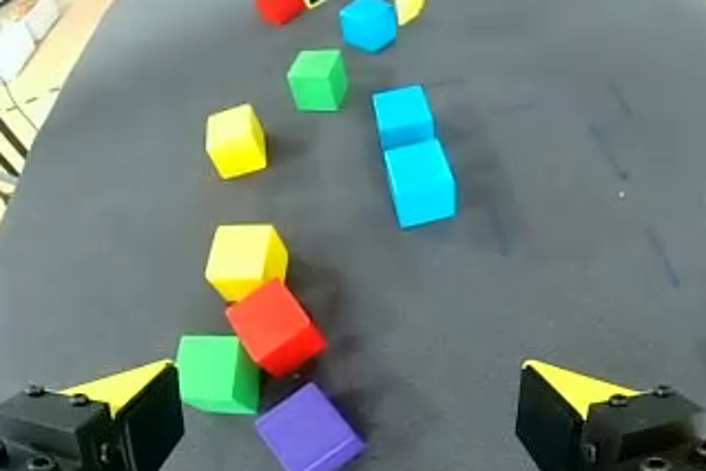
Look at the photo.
How broad is the green cube at (x=315, y=76) in cm?
Around 3.8 centimetres.
